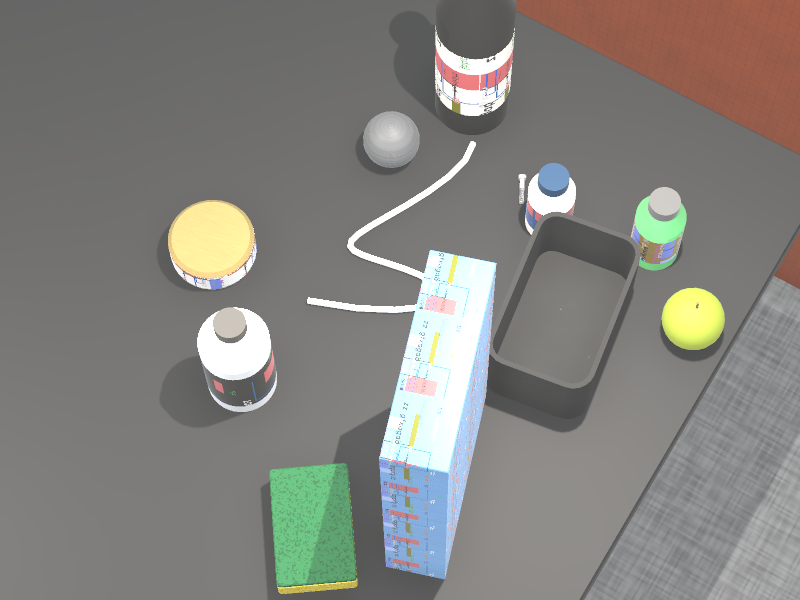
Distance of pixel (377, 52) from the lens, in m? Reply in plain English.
The depth is 2.05 m.
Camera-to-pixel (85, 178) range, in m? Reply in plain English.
Looks like 2.00 m.
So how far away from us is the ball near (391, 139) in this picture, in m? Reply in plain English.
1.95 m from the camera.
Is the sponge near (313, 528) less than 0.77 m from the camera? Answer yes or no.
no
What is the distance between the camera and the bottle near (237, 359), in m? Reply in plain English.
Close to 1.80 m.
